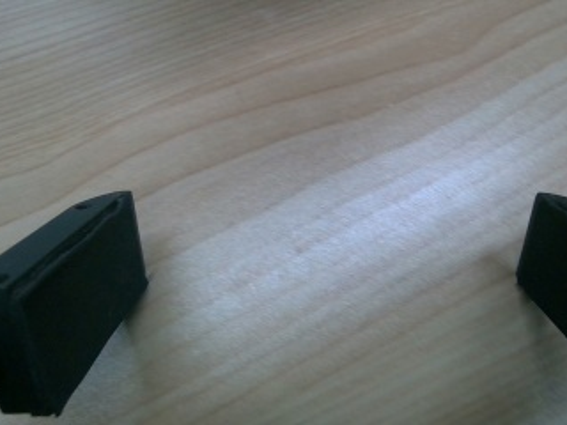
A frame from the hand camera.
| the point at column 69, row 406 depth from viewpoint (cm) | 8.9 |
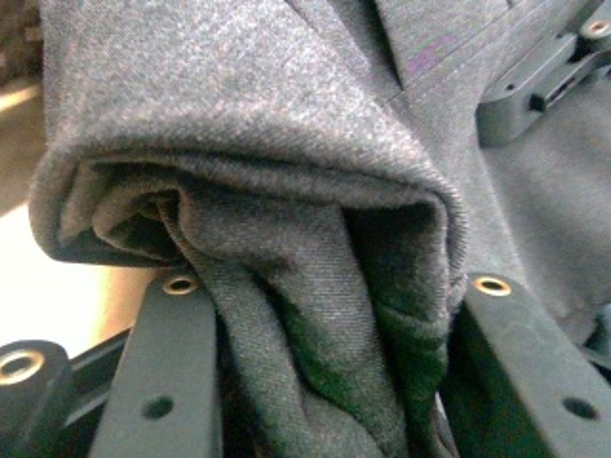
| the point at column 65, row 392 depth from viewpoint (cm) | 5.9 |
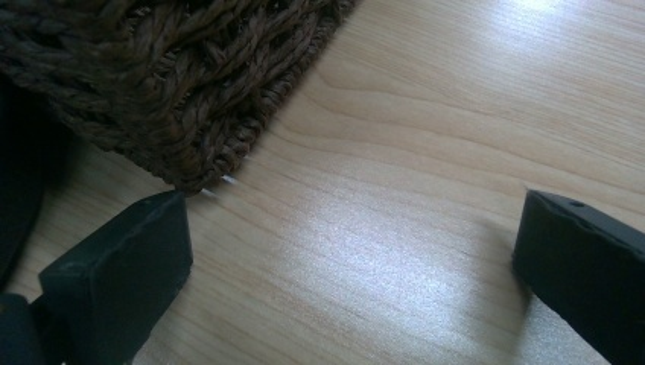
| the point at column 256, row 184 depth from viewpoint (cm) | 10.9 |
